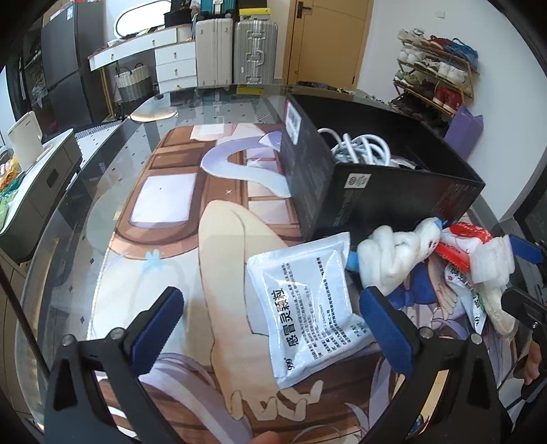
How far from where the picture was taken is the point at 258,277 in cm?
12.9

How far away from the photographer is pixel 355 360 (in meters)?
0.10

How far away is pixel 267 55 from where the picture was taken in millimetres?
1275

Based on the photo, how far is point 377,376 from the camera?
0.09 m

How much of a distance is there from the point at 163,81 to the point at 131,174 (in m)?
1.77

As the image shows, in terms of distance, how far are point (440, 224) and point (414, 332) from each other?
0.11 meters

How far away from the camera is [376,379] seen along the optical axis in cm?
9.2

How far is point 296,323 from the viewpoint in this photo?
0.11 m

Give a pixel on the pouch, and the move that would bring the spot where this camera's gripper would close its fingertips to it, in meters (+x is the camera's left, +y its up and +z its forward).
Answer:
(308, 304), offset (-0.021, -0.010, -0.017)

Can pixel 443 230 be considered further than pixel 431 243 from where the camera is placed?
Yes

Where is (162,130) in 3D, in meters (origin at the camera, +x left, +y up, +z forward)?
(0.165, 0.145, 0.259)

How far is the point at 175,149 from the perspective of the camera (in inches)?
8.65

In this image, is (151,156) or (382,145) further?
(151,156)

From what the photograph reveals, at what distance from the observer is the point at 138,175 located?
0.19 m

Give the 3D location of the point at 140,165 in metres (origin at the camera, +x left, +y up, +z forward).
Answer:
(0.152, 0.072, 0.201)

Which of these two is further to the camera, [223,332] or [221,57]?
[221,57]

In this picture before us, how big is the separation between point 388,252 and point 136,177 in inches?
9.37

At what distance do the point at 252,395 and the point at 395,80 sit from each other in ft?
6.38
